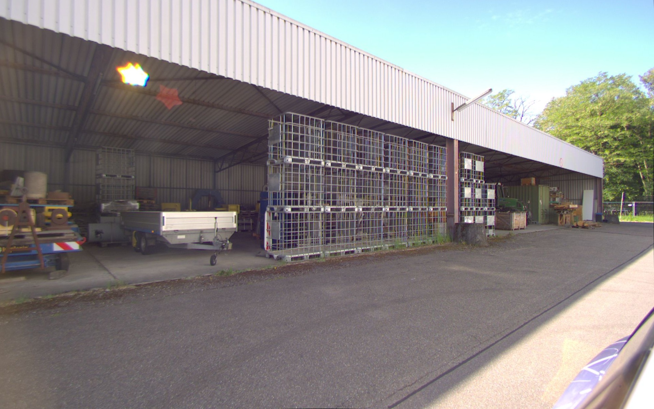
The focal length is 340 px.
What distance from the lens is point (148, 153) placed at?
19.1 m

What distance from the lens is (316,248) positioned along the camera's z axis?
898 centimetres

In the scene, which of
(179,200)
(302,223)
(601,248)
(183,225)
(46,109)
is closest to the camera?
(183,225)

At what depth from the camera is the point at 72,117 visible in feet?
43.8

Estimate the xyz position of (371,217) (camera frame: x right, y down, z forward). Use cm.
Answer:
(155, 53, 1070)

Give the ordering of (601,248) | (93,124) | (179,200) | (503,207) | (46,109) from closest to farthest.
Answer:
(601,248), (46,109), (93,124), (179,200), (503,207)

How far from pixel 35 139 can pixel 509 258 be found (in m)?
20.1

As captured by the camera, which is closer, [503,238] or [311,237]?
[311,237]

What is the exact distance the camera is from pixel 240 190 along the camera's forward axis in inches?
897

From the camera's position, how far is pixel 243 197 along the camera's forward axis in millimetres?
22871

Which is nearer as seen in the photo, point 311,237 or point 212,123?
point 311,237

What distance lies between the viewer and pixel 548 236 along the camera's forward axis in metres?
15.2

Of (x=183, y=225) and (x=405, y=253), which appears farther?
(x=405, y=253)

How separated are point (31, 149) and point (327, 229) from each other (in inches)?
594

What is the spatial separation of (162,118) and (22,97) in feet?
14.3

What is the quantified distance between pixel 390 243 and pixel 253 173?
1512 centimetres

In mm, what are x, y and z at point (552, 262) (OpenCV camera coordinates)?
(5709, 1488, 8392)

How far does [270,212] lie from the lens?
9170mm

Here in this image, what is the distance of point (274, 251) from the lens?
8.67m

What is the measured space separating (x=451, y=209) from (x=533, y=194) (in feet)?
52.3

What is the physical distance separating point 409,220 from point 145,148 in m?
14.5

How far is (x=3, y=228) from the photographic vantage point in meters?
5.70

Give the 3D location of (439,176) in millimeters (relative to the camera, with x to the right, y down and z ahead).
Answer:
(4297, -874, 12457)
